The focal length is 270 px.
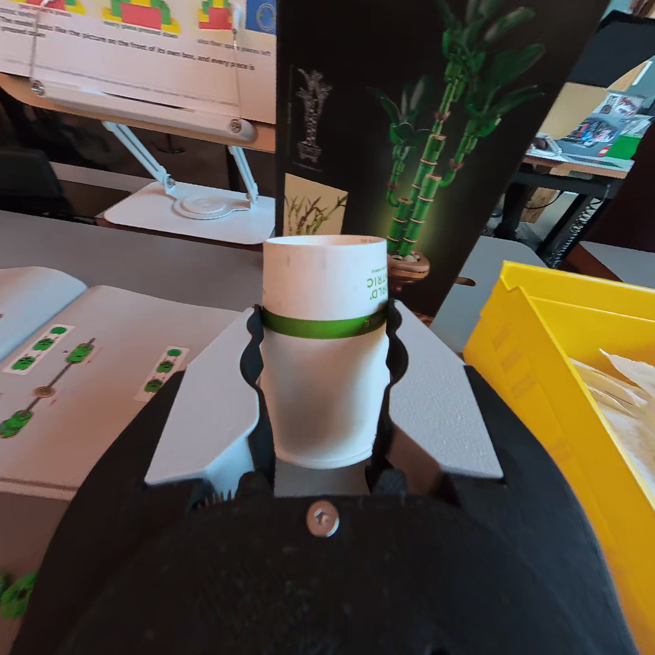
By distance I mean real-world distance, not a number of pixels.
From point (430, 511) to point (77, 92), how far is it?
41.9cm

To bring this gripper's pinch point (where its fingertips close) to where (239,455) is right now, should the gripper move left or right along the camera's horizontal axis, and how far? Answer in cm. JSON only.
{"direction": "left", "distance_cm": 2.0}

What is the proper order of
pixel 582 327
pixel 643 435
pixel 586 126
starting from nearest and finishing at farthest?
pixel 643 435, pixel 582 327, pixel 586 126

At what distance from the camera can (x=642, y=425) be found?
0.564 feet

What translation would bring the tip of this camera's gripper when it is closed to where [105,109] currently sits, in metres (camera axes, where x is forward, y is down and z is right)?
(0.116, -0.200, -0.216)

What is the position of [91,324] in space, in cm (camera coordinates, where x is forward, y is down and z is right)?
(24.4, -0.2, -20.9)

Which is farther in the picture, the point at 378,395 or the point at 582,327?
the point at 582,327

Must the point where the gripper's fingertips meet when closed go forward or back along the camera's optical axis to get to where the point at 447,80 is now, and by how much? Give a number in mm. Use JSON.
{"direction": "forward", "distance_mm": 21}

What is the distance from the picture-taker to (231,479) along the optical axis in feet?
0.221

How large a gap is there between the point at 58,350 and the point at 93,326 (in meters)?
0.030

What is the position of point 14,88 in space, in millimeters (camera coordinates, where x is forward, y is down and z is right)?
(279, -243, -318)

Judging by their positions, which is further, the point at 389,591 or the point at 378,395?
the point at 378,395

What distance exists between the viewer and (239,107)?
0.888 feet

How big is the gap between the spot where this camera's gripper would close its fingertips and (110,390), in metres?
0.183

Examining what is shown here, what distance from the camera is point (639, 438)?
0.534 feet

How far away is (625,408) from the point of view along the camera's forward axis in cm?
18.5

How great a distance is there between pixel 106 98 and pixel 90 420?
11.70 inches

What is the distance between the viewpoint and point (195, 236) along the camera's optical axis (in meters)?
0.371

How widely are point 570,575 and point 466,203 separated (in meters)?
0.223

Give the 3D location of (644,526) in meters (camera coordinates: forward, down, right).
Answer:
(0.103, 0.074, 0.118)

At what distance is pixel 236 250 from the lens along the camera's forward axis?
36.8 centimetres

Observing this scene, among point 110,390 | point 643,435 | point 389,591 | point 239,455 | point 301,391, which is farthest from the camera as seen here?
point 110,390

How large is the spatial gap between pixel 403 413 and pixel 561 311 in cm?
25.7

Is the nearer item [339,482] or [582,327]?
[339,482]

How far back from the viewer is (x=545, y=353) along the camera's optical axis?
16.7 centimetres

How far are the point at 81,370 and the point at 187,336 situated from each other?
7.8 cm

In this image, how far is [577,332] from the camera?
0.843 feet
